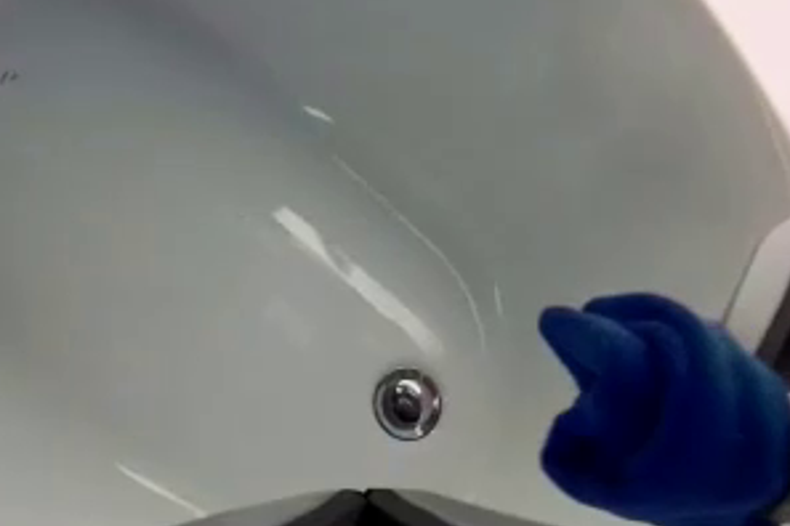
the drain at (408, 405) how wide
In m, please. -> 0.065 m
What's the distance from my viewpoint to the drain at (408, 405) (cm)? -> 36.5 cm
